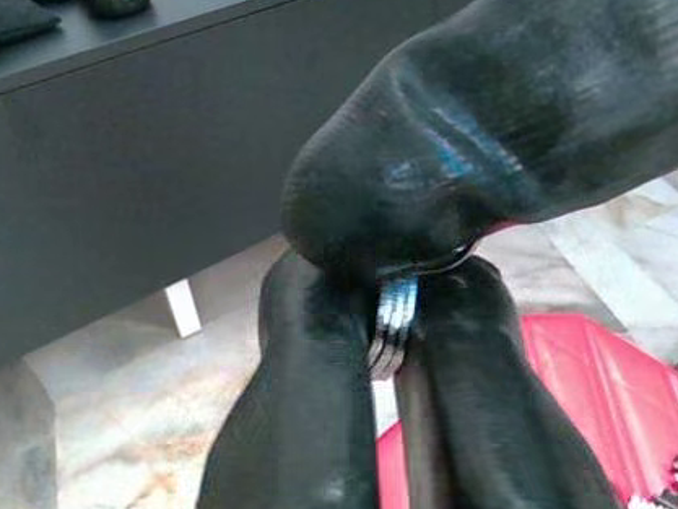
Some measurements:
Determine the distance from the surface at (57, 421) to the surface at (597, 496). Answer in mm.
About 1065 millimetres.
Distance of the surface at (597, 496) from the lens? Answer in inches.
About 2.5 inches.
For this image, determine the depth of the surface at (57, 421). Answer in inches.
About 39.3 inches.
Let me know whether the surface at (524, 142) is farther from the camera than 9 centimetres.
No.
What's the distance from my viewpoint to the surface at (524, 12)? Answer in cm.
About 7.0 centimetres.
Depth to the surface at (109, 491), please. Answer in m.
About 0.912 metres.
